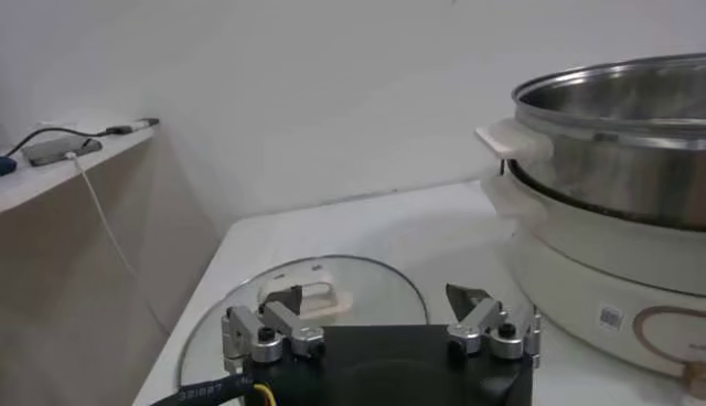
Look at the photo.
line length the surface at 255,28 to the surface at 522,99 = 446 mm.
viewer distance to the surface at 185,59 = 615 mm.
the surface at 469,86 range from camera = 653 mm.
